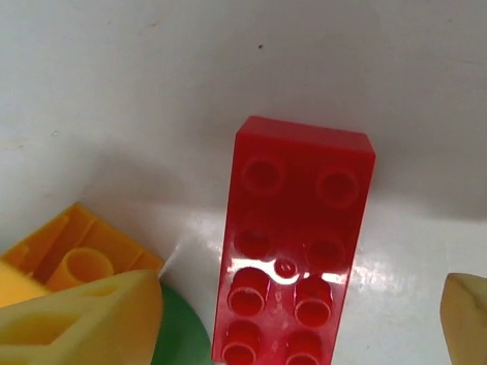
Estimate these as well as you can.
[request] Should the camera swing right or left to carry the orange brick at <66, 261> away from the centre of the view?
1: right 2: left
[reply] 1
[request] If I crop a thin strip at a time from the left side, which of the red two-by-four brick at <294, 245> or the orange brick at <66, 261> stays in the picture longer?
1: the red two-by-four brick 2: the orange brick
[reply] 1
